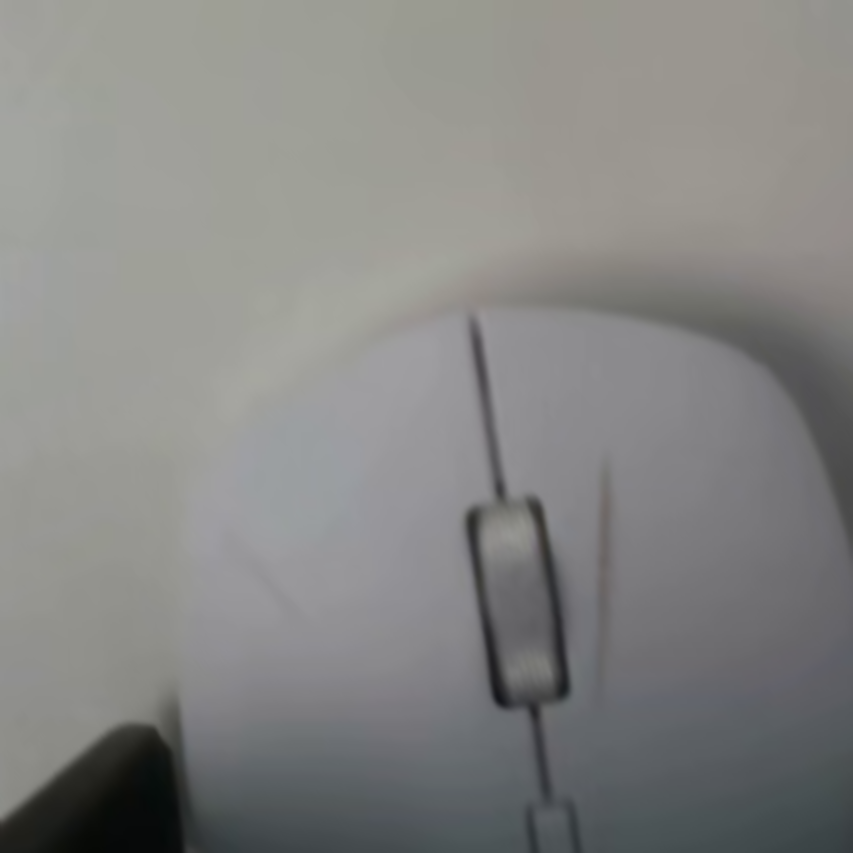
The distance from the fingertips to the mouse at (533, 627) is 34 millimetres.
